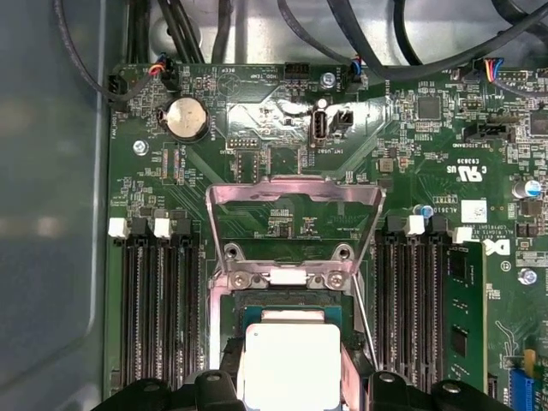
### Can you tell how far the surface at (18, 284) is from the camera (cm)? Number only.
11.5

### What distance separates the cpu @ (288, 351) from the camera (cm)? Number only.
15.1

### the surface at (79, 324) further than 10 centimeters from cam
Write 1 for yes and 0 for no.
1

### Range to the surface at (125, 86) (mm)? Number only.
170

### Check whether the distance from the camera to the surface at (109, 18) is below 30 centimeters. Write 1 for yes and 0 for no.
1

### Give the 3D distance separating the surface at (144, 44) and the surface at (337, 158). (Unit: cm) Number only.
12.6

